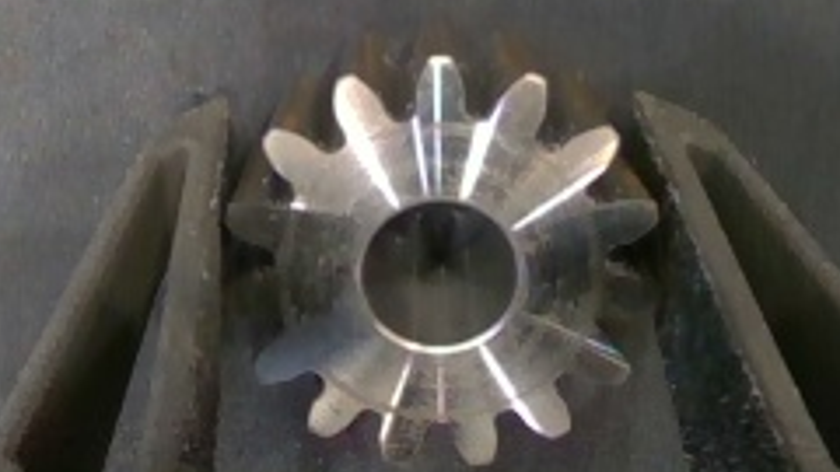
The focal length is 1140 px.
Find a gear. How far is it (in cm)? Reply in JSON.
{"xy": [442, 239], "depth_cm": 11.0}
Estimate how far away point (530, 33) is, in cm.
12.7
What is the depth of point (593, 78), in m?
0.128
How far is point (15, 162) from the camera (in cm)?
13.4
